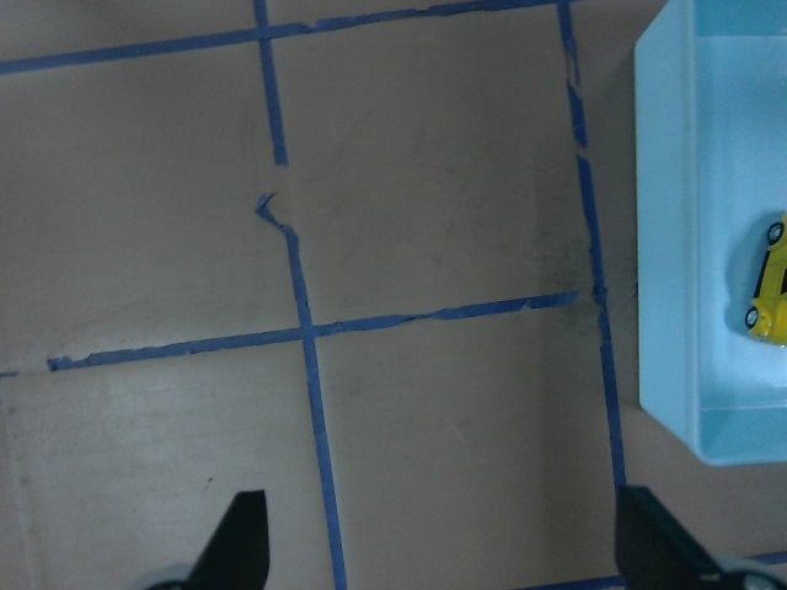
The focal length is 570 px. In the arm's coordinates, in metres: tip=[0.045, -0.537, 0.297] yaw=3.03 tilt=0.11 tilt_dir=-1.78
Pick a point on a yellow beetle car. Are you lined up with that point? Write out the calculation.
Yellow beetle car: at (766, 316)
Where the gripper would land: (409, 373)
Offset right in the image ~ 0.276 m
Offset up in the image ~ 0.040 m
Image right, in the arm's axes = (cos(yaw), sin(yaw)) = (cos(3.03), sin(3.03)) = (-0.994, 0.111)
Image up, in the arm's axes = (-sin(yaw), cos(yaw)) = (-0.111, -0.994)
Move = offset right * image right + offset up * image up = 0.276 * (-0.994, 0.111) + 0.040 * (-0.111, -0.994) = (-0.279, -0.009) m
New position = tip + move = (0.045, -0.537) + (-0.279, -0.009) = (-0.234, -0.546) m
Length of the move = sqrt((-0.279)**2 + (-0.009)**2) = 0.279 m
Lined up (within 0.02 m)? 0.279 >= 0.02, so no
